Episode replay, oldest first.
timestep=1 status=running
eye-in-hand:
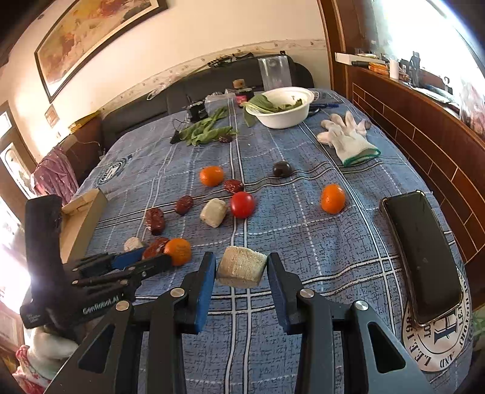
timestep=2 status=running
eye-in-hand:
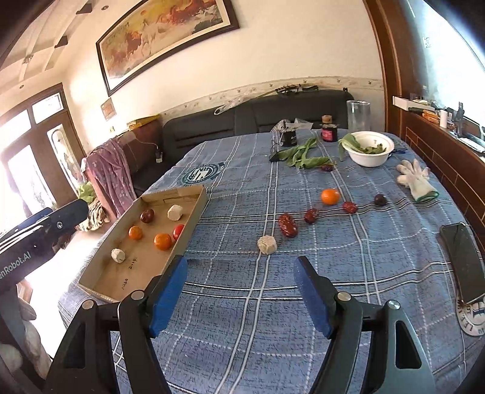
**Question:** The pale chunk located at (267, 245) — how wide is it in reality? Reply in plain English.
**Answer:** roughly 1.1 in

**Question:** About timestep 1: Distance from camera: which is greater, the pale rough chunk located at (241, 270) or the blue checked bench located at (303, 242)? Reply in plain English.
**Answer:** That's the blue checked bench.

